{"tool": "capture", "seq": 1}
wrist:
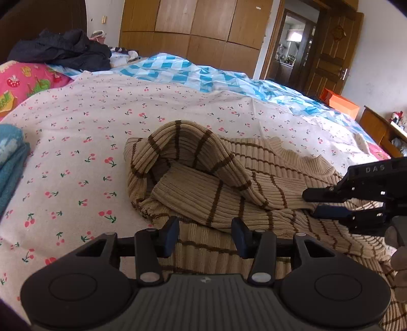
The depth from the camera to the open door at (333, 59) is 1843 millimeters.
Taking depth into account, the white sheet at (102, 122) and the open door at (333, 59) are 3003 millimeters apart.
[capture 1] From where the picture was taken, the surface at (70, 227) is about 141 millimeters away.
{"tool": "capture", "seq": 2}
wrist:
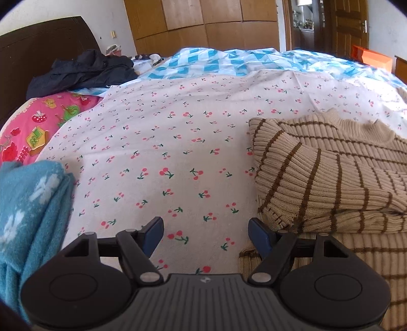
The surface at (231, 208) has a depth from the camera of 176 millimeters.
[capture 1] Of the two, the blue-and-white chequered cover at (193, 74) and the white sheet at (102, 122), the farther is the blue-and-white chequered cover.
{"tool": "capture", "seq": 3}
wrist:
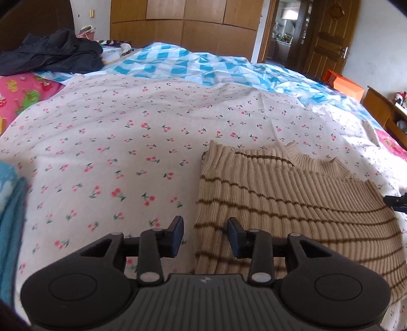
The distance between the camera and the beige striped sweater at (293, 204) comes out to 206 millimeters.
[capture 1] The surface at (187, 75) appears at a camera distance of 711 millimeters.
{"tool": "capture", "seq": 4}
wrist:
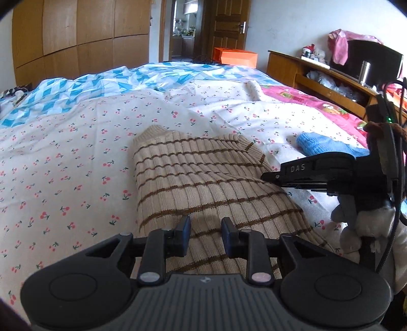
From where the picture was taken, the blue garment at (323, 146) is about 305 millimeters away.
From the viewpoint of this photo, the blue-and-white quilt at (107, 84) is 574 millimeters away.
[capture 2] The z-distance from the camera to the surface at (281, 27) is 1734 millimeters.
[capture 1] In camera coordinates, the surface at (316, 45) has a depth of 2118 millimeters.
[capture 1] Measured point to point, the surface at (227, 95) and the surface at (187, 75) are 287 millimeters apart.
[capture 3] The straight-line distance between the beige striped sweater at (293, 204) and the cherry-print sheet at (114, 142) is 263 millimeters.
